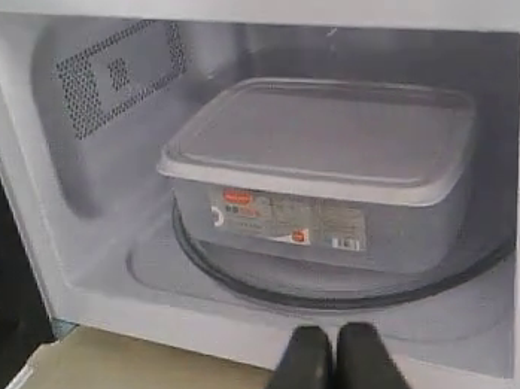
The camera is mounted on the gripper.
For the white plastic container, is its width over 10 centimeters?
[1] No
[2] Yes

2

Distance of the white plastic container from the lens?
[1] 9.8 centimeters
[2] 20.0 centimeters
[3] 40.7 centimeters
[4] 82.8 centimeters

3

